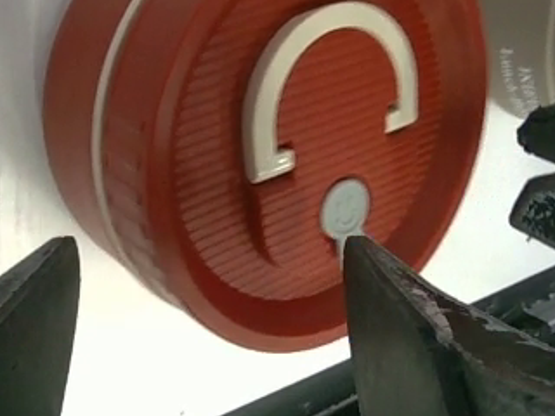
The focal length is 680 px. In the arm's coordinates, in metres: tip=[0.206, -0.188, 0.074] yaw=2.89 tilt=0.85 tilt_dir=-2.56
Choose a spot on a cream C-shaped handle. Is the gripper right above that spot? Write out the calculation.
Cream C-shaped handle: at (267, 162)
Going straight down, the gripper lands at: (193, 241)
Error right in the image: about 0.020 m
Error up in the image: about 0.015 m
Image right, in the arm's axes = (cos(yaw), sin(yaw)) = (cos(2.89), sin(2.89)) = (-0.969, 0.249)
Image up, in the arm's axes = (-sin(yaw), cos(yaw)) = (-0.249, -0.969)
Move = error right * image right + error up * image up = 0.020 * (-0.969, 0.249) + 0.015 * (-0.249, -0.969) = (-0.023, -0.010) m
Goal = tip + move = (0.206, -0.188) + (-0.023, -0.010) = (0.183, -0.198) m
Distance to move = sqrt((-0.023)^2 + (-0.010)^2) = 0.025 m
Lined up (within 0.02 m)? 0.025 >= 0.02, so no
